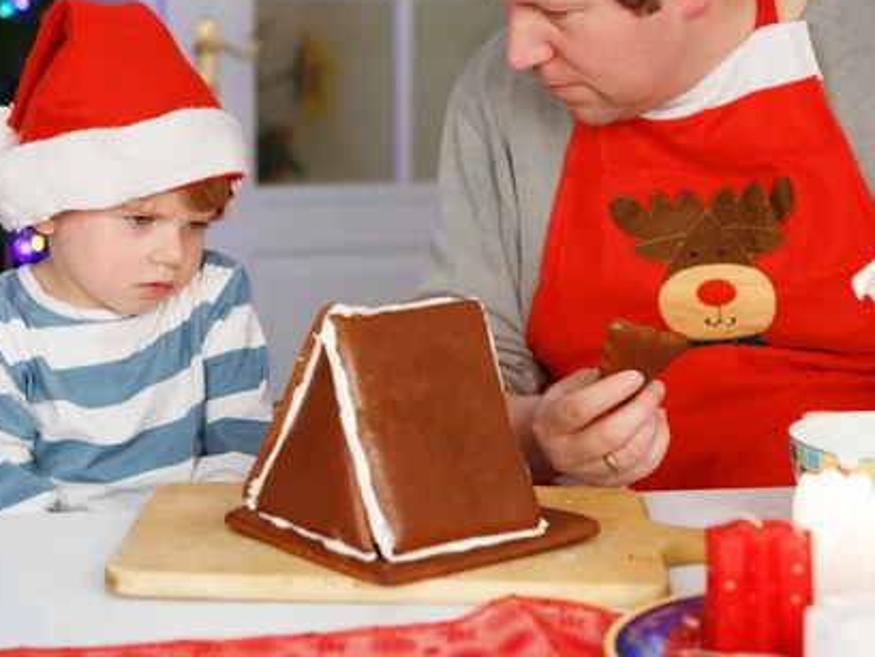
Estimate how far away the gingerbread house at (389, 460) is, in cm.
119.3
